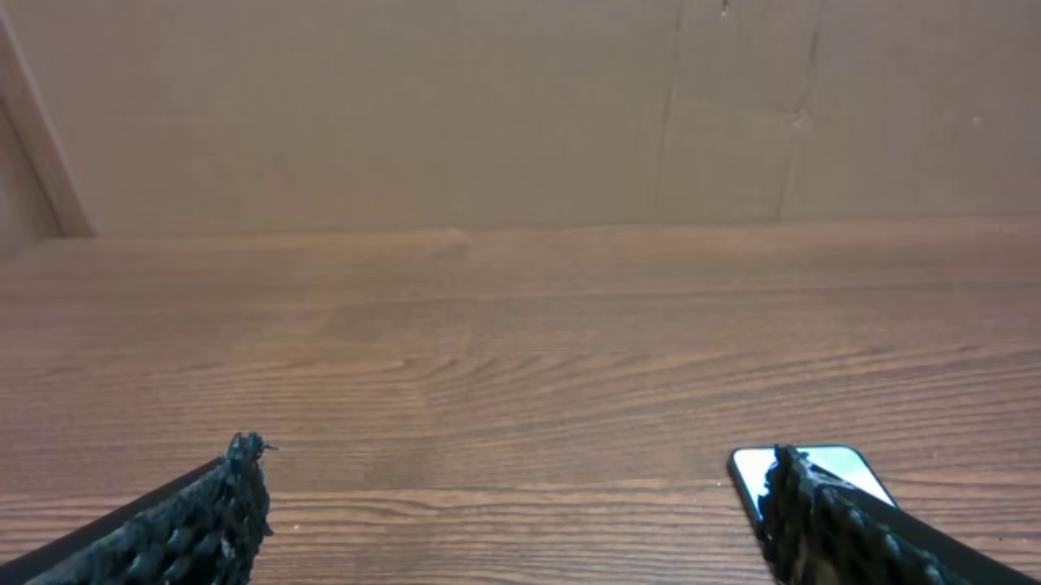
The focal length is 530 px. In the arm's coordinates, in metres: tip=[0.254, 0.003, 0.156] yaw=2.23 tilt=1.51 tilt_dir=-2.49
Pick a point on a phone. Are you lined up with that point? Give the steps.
Phone: pixel (836, 457)
Going straight down, the gripper lands: below the image
Offset right in the image: about 0.183 m
Offset up in the image: about 0.149 m
Image right, in the arm's axes = (cos(yaw), sin(yaw)) = (cos(2.23), sin(2.23)) = (-0.612, 0.790)
Image up, in the arm's axes = (-sin(yaw), cos(yaw)) = (-0.790, -0.612)
Move = offset right * image right + offset up * image up = 0.183 * (-0.612, 0.790) + 0.149 * (-0.790, -0.612) = (-0.230, 0.053) m
Target = tip + move = (0.254, 0.003) + (-0.230, 0.053) = (0.024, 0.056) m
Length of the move = sqrt((-0.230)^2 + 0.053^2) = 0.236 m
Lined up (within 0.02 m)? 0.236 >= 0.02, so no
